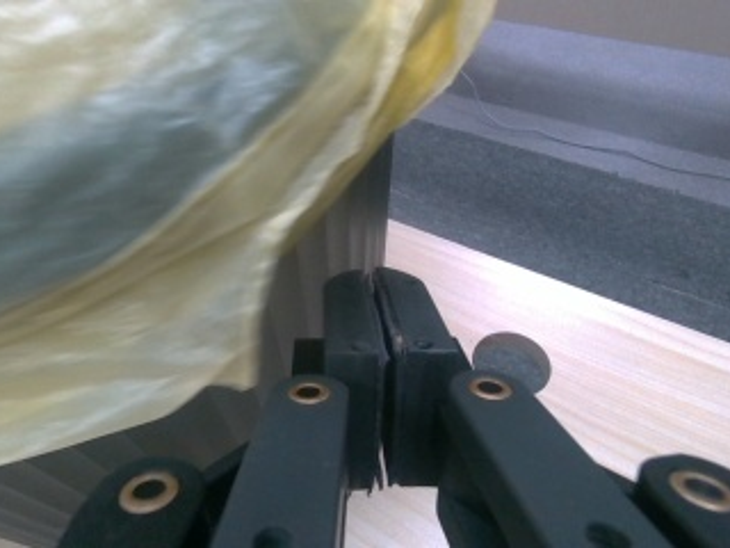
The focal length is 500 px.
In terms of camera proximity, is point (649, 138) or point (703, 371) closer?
point (703, 371)

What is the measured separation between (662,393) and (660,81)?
5.979ft

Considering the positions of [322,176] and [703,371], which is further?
[703,371]

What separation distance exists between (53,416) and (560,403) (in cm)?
29.7

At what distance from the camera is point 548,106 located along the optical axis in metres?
1.700

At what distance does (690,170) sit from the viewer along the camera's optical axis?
57.38 inches

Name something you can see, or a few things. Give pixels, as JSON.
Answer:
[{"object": "ribbed bin wall", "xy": [343, 245]}]

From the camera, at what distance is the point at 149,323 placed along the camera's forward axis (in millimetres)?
93

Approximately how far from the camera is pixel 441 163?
151.1 cm

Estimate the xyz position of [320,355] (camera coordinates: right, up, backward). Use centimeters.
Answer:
(-0.8, -1.4, -8.5)

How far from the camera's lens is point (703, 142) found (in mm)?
1539

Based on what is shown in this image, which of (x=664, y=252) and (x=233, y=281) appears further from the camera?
(x=664, y=252)

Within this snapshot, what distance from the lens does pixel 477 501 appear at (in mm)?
67

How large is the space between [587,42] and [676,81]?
371 mm

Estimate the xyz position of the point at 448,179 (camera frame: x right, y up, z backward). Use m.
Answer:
(0.238, 0.274, -1.462)

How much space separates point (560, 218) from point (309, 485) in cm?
140.1

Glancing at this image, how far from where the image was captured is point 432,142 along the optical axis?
1583 mm

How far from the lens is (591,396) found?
0.323 metres
